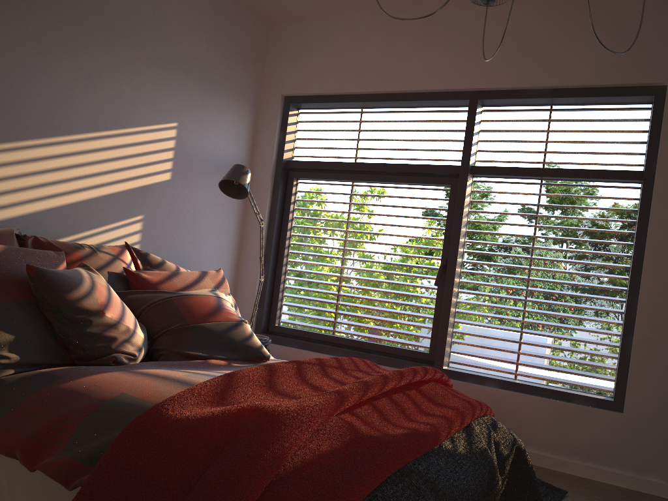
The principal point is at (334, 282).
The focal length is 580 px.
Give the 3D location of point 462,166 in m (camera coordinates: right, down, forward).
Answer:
(0.87, -0.78, 3.89)

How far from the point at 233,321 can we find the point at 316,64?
243 centimetres

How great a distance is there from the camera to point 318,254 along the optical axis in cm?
449

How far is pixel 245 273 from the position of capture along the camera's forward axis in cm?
458

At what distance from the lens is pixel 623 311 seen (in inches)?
139

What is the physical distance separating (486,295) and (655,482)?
1.45 metres

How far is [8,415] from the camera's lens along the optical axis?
1.85m

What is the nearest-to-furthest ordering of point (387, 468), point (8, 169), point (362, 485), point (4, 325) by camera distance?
point (362, 485)
point (387, 468)
point (4, 325)
point (8, 169)

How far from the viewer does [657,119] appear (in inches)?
134

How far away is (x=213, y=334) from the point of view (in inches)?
108

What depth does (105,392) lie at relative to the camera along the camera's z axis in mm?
1913

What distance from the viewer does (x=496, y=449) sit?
2.60 meters

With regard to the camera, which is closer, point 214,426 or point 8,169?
point 214,426

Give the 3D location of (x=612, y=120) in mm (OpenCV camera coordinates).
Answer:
(1742, -1014, 3617)

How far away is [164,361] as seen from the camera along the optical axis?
2.56 meters

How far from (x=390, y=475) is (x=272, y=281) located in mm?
3090

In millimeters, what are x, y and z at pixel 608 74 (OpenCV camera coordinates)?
(1656, -1254, 3478)

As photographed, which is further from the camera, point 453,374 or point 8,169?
point 453,374

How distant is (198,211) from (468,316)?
2.02 meters

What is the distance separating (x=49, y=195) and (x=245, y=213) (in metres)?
1.75

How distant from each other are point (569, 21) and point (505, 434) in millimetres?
2579

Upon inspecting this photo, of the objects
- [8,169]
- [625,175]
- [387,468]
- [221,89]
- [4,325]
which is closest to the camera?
[387,468]

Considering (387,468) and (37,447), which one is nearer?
(387,468)
